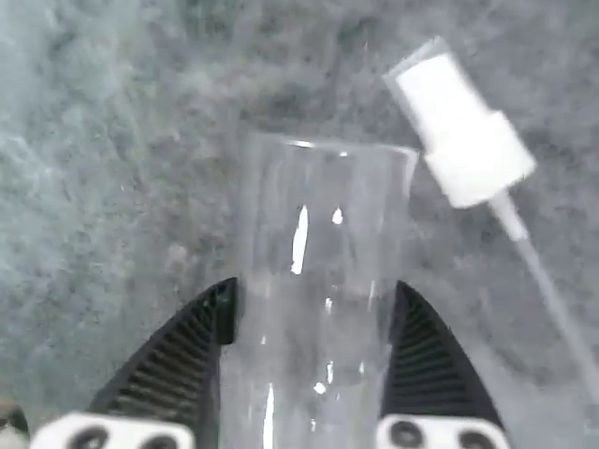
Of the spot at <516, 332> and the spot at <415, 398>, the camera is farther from the spot at <516, 332>.
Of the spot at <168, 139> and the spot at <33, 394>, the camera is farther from the spot at <33, 394>.
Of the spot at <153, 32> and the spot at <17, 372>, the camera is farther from the spot at <17, 372>.
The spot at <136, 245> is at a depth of five inches.
